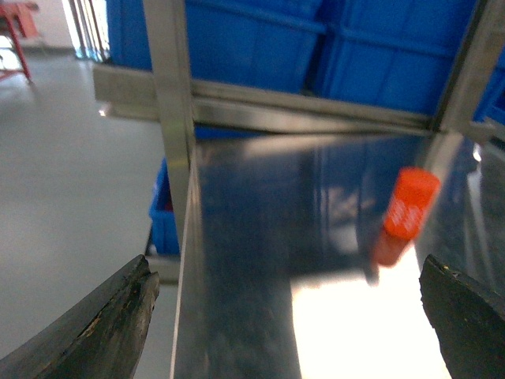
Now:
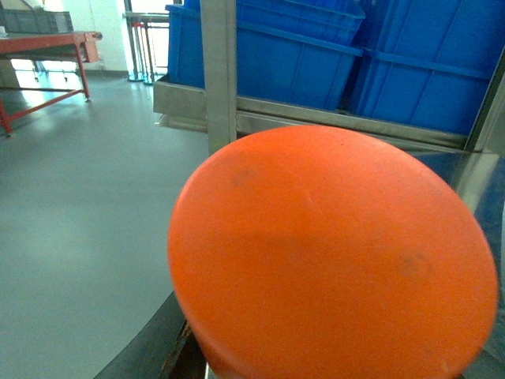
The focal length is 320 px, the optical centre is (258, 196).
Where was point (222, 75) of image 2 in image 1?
[172, 57]
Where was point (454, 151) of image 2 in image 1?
[421, 132]
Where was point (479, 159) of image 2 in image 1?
[444, 140]
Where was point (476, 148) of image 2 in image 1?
[441, 129]
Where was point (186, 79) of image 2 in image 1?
[132, 60]
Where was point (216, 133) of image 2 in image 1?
[170, 123]
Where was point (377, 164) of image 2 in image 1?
moved
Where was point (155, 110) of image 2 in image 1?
[98, 98]
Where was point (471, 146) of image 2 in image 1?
[437, 126]
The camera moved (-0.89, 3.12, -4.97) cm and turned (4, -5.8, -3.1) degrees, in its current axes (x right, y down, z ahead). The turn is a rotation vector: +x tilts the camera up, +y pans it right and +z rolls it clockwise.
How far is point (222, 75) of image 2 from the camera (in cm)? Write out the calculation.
Same point in image 1: (172, 57)
Lens distortion: small
Without the rotation = (172, 57) rotated by (-4, 5.8, 3.1) degrees = (214, 82)
Parallax in x = 214 - 222 = -8 px, too small to triangulate
Depth by eye ≈ 64.3 cm
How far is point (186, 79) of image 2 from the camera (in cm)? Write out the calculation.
Same point in image 1: (132, 60)
Lens distortion: small
Without the rotation = (132, 60) rotated by (-4, 5.8, 3.1) degrees = (177, 84)
Parallax in x = 177 - 186 = -9 px, too small to triangulate
Depth by eye ≈ 75.9 cm
